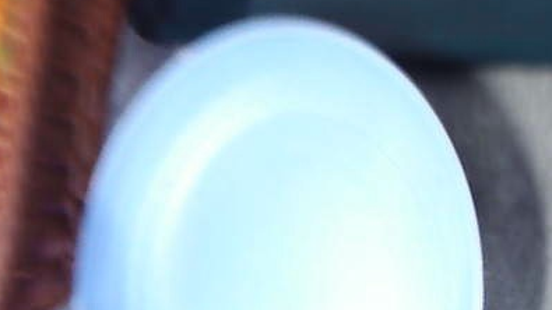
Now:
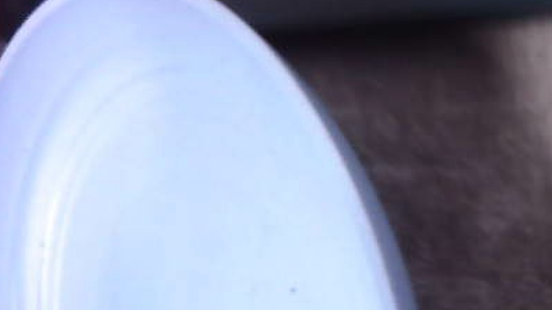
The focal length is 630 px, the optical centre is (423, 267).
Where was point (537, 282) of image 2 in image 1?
[532, 238]
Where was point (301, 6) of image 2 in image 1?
[388, 40]
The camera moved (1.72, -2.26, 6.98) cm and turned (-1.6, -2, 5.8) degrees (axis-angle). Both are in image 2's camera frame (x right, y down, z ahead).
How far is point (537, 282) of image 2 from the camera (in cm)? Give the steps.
Same point in image 1: (532, 238)
Lens distortion: small
With the camera's turn undone = (532, 238) rotated by (1.6, 2, -5.8) degrees = (551, 208)
Disparity in y = 208 - 282 = -74 px
Pixels from centre = 208 - 267 = -59 px
Depth = (focal length * move down - pixels from centre * move ahead) / disparity = (630 * (-2.26) - (-59) * 6.98) / (-74) = (-1423.8 - (-411.82)) / (-74) = -1011.98 / (-74) = 13.7 cm
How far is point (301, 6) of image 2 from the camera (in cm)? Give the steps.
Same point in image 1: (388, 40)
Lens distortion: small
With the camera's turn undone = (388, 40) rotated by (1.6, 2, -5.8) degrees = (386, 24)
Disparity in x = 386 - 301 = 85 px
Pixels from centre = 386 - 423 = -37 px
Depth = (focal length * move right - pixels from centre * move ahead) / disparity = (630 * 1.72 - (-37) * 6.98) / 85 = (1083.6 - (-258.26)) / 85 = 1341.86 / 85 = 15.8 cm
